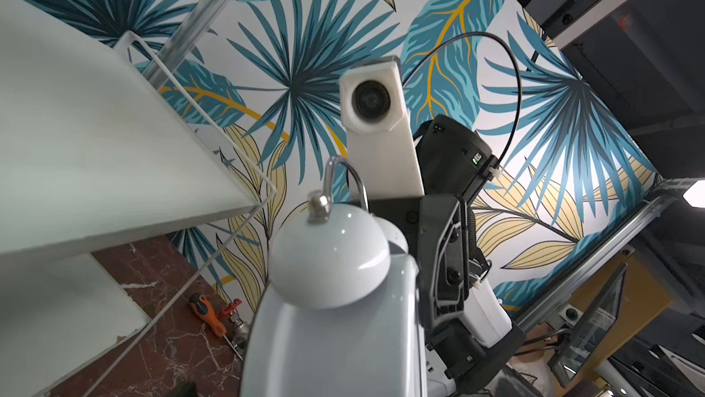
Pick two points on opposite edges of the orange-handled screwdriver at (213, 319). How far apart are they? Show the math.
Real size: about 10.2 cm
Edges: (190, 296), (226, 332)
Size in pixels = sqrt((226 - 190)^2 + (332 - 296)^2) = 51 px
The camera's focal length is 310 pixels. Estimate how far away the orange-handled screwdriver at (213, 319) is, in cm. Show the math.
Distance = focal length * real size / size in pixels = 310 * 10.2 / 51 = 62.0 cm
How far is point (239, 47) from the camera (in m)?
0.732
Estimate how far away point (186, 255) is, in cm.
79.0
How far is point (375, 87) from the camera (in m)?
0.169
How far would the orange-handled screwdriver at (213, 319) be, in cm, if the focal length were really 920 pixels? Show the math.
Distance = focal length * real size / size in pixels = 920 * 10.2 / 51 = 184.0 cm
